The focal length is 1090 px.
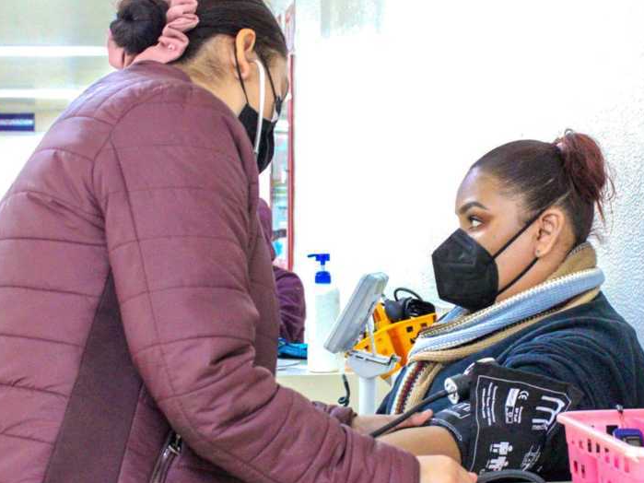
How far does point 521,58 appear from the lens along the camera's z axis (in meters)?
2.54

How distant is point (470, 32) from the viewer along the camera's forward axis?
9.53 feet

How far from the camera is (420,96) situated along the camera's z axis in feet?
11.0

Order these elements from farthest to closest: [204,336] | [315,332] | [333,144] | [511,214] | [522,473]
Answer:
[333,144], [315,332], [511,214], [522,473], [204,336]

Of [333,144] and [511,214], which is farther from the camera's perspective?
[333,144]

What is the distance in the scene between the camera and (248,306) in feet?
3.76

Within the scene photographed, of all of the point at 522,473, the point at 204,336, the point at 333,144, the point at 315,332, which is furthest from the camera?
the point at 333,144

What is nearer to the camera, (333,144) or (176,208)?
(176,208)

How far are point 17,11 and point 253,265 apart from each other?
6888mm

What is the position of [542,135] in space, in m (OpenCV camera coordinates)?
(0.49, -0.24, 2.42)

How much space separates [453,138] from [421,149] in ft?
1.05

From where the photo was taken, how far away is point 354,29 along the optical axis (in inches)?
169

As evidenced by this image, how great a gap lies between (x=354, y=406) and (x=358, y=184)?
143cm

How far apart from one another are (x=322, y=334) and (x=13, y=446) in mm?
1911

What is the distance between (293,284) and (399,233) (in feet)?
1.41

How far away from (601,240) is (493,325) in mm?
376

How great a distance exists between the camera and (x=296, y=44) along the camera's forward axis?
224 inches

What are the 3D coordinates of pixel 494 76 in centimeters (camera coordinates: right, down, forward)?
(43, -42, 272)

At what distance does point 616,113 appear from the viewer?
6.76 feet

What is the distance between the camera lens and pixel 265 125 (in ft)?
5.08

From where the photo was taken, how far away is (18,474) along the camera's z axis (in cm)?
114

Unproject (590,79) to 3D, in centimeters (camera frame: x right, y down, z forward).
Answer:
(54, -33, 217)

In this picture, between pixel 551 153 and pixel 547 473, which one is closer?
pixel 547 473
